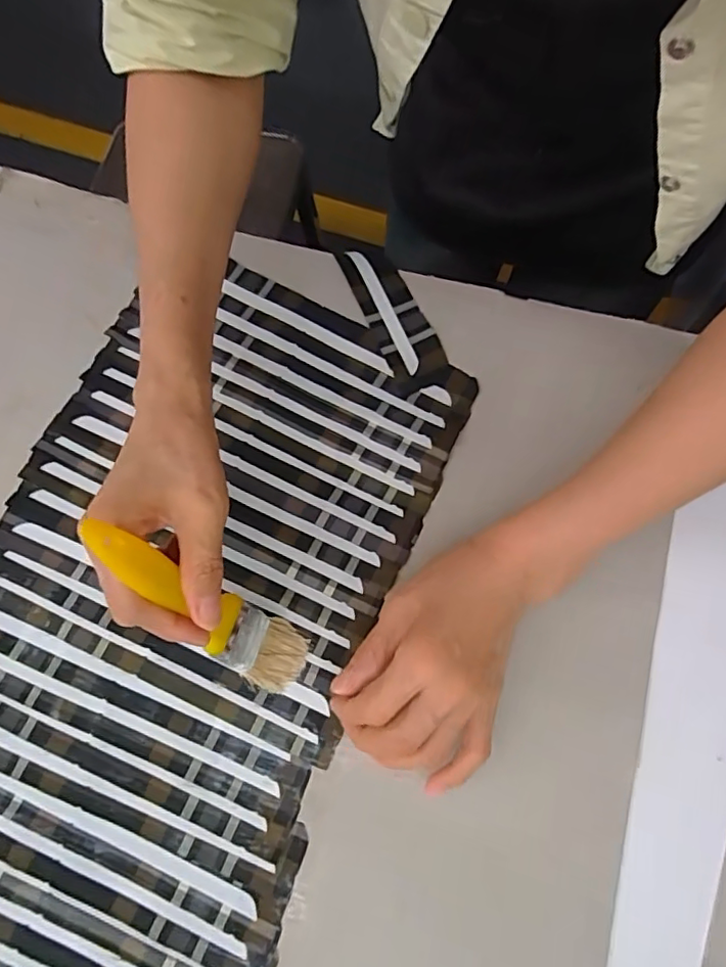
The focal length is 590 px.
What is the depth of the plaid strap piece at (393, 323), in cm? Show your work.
Edge pixels: (362, 251), (432, 386)
Physical size across the view ≈ 11.2 cm
Size in pixels = √((432 − 362)² + (386 − 251)²) = 152 px
Depth = focal length × physical size / size in pixels = 590 × 11.2 / 152 = 43.5 cm
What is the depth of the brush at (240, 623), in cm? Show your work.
Edge pixels: (81, 520), (299, 675)
Physical size across the view ≈ 14.2 cm
Size in pixels = √((299 − 81)² + (675 − 520)²) = 267 px
Depth = focal length × physical size / size in pixels = 590 × 14.2 / 267 = 31.4 cm
